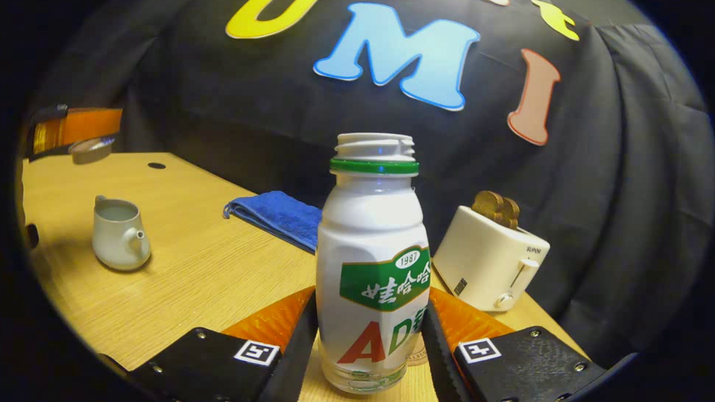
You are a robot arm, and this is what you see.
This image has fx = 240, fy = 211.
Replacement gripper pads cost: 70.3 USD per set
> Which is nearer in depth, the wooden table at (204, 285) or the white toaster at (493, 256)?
The wooden table
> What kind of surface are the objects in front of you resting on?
A light wooden table
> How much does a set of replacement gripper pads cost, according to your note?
70.3 USD
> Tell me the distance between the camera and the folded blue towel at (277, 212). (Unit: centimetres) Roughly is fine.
Roughly 45 cm
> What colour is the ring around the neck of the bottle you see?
The ring around the bottle's neck is green.
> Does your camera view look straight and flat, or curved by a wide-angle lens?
Curved, with dark rounded corners
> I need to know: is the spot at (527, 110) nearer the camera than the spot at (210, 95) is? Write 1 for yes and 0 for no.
1
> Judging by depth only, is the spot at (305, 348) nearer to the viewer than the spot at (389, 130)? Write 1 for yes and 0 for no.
1
